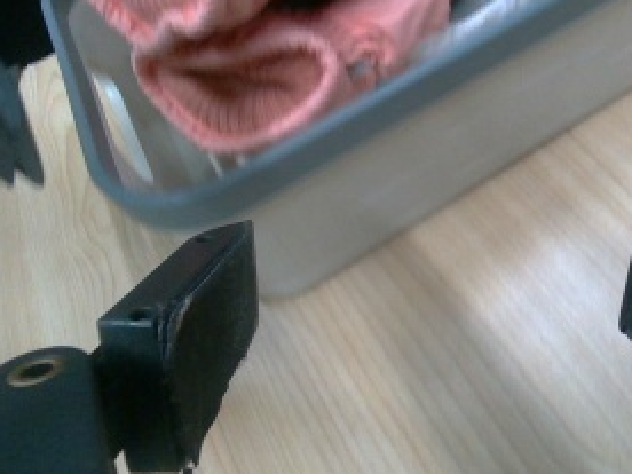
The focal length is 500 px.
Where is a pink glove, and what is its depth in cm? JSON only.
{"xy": [241, 85], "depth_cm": 18.1}
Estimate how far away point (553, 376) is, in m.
0.184
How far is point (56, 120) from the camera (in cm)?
32.5
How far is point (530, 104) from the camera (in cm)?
20.2
